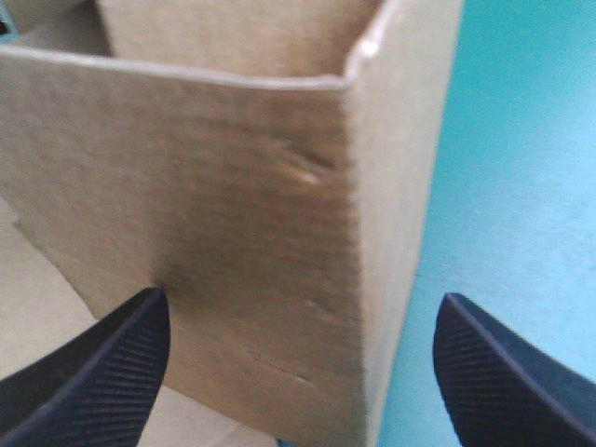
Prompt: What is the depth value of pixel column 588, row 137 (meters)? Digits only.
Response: 0.26

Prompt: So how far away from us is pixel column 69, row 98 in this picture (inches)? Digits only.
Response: 3

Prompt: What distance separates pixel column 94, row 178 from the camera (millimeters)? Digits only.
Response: 100

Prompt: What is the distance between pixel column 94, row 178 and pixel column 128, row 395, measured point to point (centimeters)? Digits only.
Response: 5

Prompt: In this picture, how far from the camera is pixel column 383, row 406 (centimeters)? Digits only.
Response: 20

